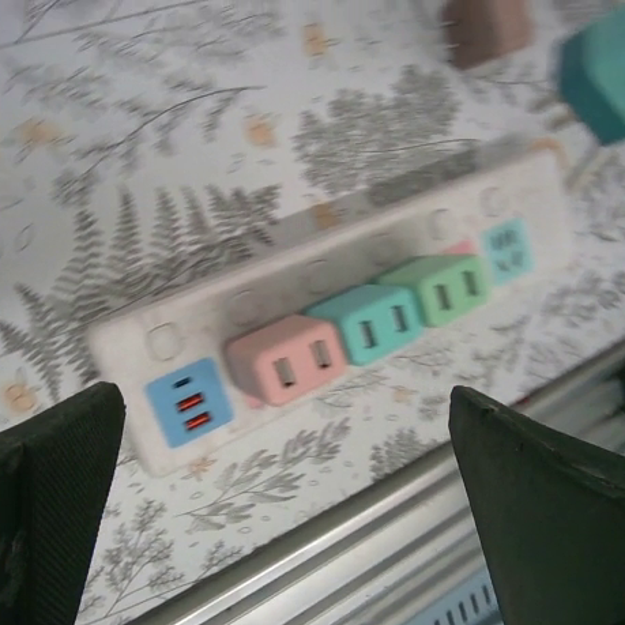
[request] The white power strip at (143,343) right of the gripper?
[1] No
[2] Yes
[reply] [1] No
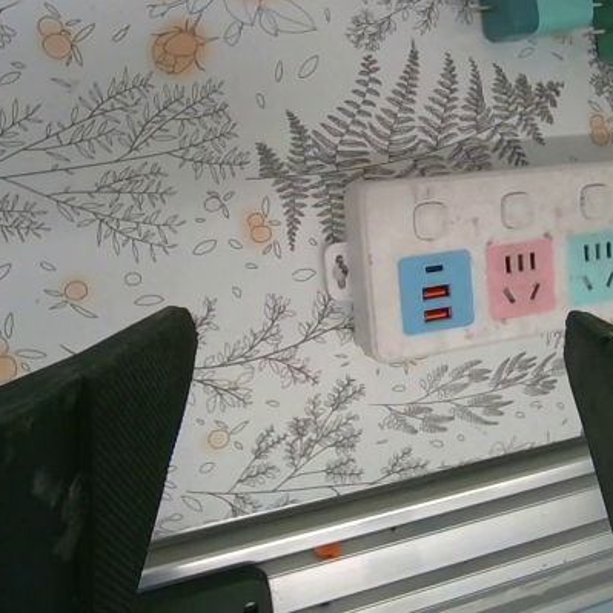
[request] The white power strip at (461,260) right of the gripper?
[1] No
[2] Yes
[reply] [2] Yes
